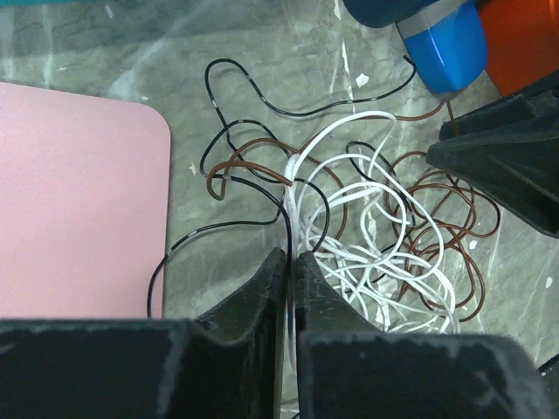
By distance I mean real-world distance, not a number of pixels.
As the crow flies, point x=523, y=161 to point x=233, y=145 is 14.0cm.
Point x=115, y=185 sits 16.3cm from the camera.
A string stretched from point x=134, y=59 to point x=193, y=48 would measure 2.6cm.
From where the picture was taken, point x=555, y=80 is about 16.8cm away.
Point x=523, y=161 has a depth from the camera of 17.2cm.
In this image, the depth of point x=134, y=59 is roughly 16.3cm.
